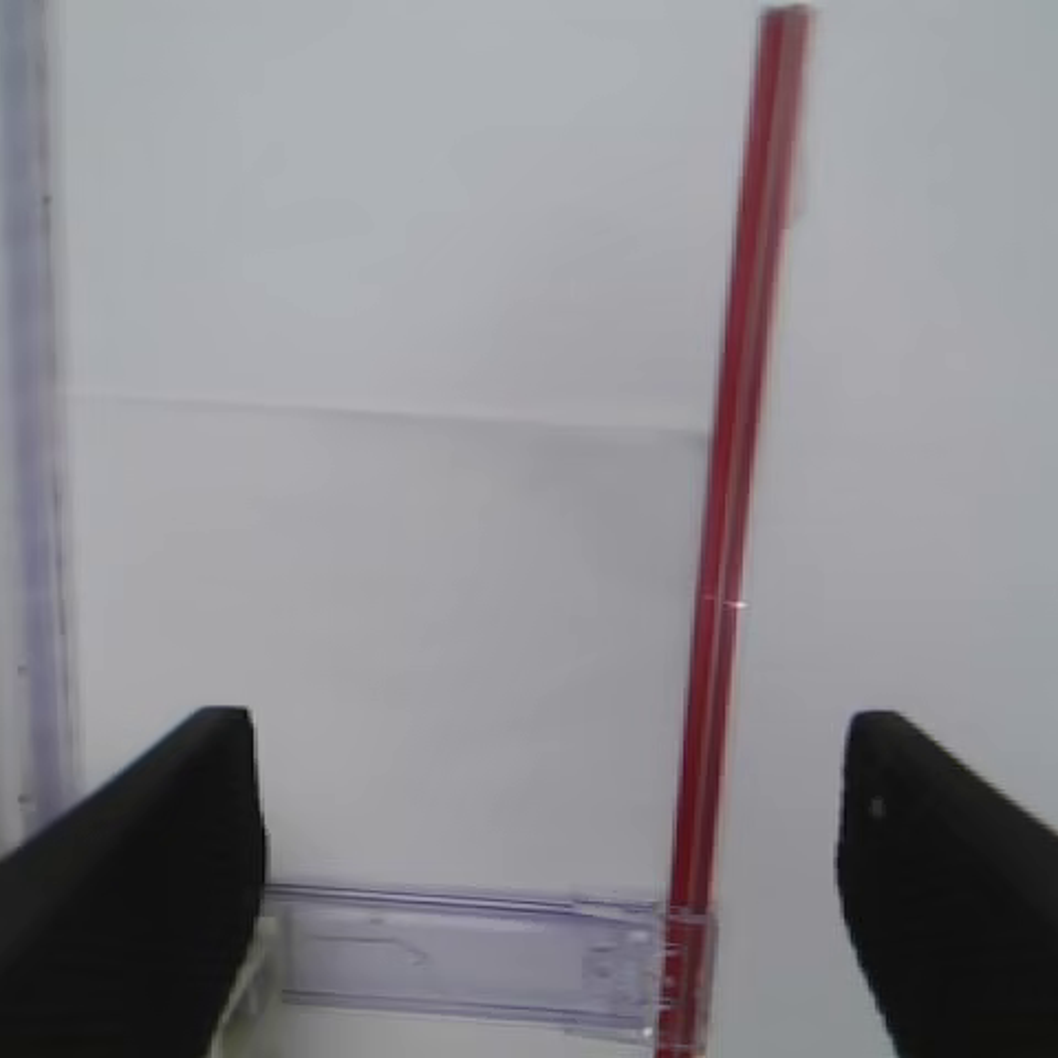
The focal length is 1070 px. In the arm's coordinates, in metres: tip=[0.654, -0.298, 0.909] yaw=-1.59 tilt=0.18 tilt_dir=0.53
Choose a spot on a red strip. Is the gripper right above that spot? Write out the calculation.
Red strip: at (774, 122)
Spot straight below the gripper: (601, 505)
Gap right in the picture ≈ 0.034 m
Gap up in the picture ≈ 0.085 m
Picture right, in the arm's axes = (cos(yaw), sin(yaw)) = (cos(-1.59), sin(-1.59)) = (-0.019, -1.000)
Picture up, in the arm's axes = (-sin(yaw), cos(yaw)) = (1.000, -0.019)
Move = gap right · picture right + gap up · picture up = 0.034 · (-0.019, -1.000) + 0.085 · (1.000, -0.019) = (0.084, -0.036) m
Goal = tip + move = (0.654, -0.298) + (0.084, -0.036) = (0.738, -0.334) m
Distance to move = √(0.084² + (-0.036)²) = 0.091 m
Lined up (within 0.02 m)? 0.091 ≥ 0.02, so no
